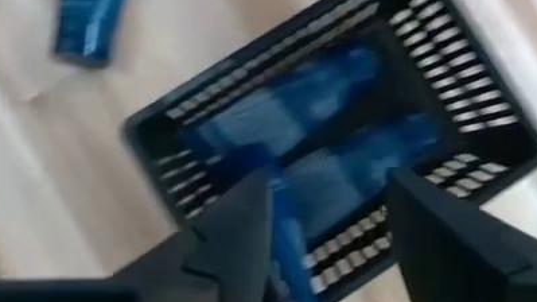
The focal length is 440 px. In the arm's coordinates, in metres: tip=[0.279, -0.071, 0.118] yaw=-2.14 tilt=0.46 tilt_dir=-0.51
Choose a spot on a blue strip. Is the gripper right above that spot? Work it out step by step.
Blue strip: pixel (288, 268)
Where the gripper would land: (322, 167)
Error right in the picture ≈ -0.016 m
Error up in the picture ≈ -0.042 m
Picture right, in the arm's axes = (cos(yaw), sin(yaw)) = (cos(-2.14), sin(-2.14)) = (-0.539, -0.842)
Picture up, in the arm's axes = (-sin(yaw), cos(yaw)) = (0.842, -0.539)
Move = error right · picture right + error up · picture up = -0.016 · (-0.539, -0.842) + (-0.042) · (0.842, -0.539) = (-0.027, 0.036) m
Goal = tip + move = (0.279, -0.071) + (-0.027, 0.036) = (0.252, -0.035) m
Length of the move = √((-0.027)² + 0.036²) = 0.045 m
Lined up (within 0.02 m)? 0.045 ≥ 0.02, so no
